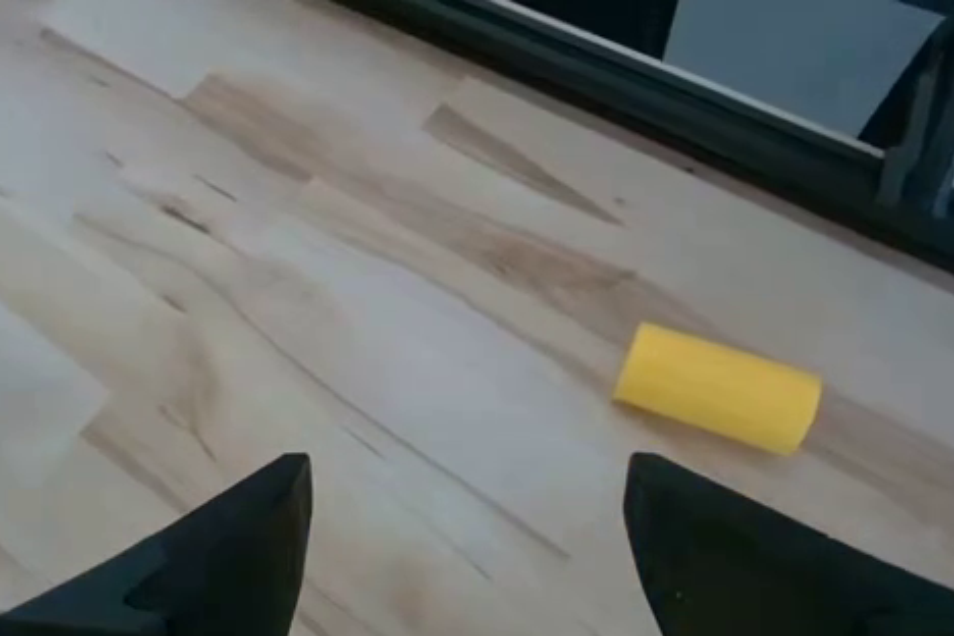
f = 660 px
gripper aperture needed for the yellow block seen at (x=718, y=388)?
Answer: About 3.2 cm.
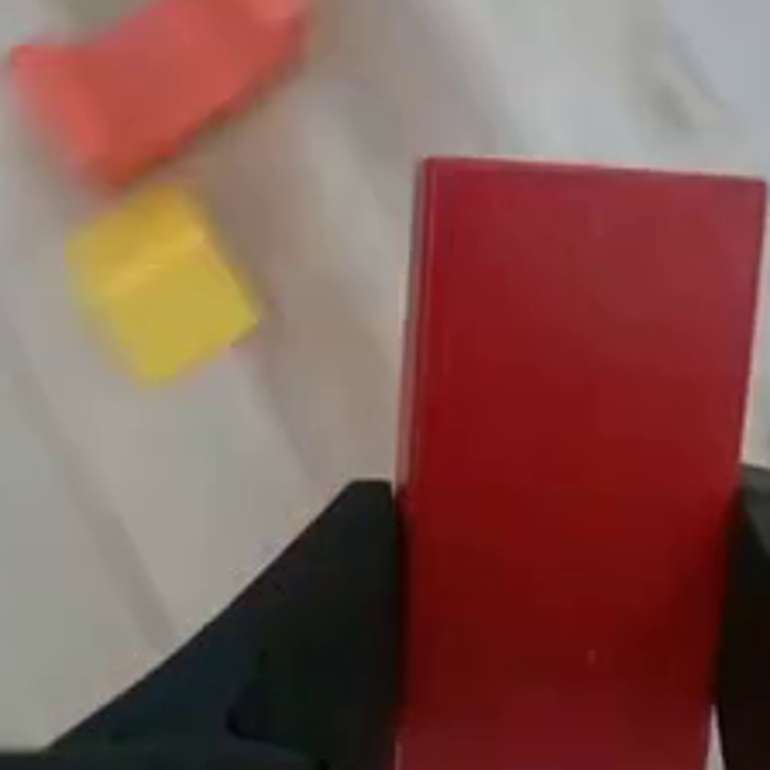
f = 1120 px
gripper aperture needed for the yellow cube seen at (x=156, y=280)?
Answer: About 3.5 cm.
